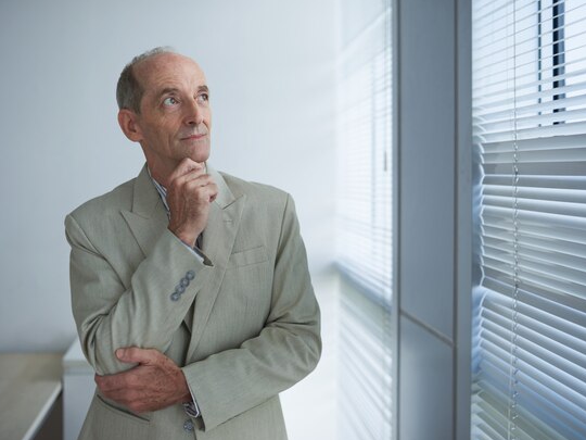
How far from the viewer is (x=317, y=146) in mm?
3190

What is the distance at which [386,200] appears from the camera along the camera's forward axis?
2.26 meters

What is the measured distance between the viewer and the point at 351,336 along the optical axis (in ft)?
9.56

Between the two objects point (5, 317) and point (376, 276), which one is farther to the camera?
point (5, 317)

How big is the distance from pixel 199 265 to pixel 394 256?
3.00 feet

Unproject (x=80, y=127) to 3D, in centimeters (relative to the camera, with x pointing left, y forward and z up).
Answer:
(109, 307, 47)

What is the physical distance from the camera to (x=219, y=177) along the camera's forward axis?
4.81 ft

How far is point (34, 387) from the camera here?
2597mm

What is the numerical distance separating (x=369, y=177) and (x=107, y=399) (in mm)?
1528

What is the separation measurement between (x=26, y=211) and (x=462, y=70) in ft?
7.99

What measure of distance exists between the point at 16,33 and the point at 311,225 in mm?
1789

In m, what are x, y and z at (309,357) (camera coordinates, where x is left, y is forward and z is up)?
(-0.04, 1.42, -0.33)

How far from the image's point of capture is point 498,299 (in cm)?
135

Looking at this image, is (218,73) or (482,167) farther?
(218,73)

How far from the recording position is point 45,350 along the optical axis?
3.13 metres

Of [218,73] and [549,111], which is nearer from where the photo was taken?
[549,111]

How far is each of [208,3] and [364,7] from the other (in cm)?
94

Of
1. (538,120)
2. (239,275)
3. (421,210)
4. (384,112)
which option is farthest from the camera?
(384,112)

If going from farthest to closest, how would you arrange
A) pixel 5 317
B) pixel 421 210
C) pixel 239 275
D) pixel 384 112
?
1. pixel 5 317
2. pixel 384 112
3. pixel 421 210
4. pixel 239 275

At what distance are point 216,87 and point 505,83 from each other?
2014mm

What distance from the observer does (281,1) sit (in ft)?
10.3

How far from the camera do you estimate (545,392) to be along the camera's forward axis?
115cm

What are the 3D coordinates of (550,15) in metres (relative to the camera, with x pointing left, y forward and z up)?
(-0.56, 1.27, 0.44)
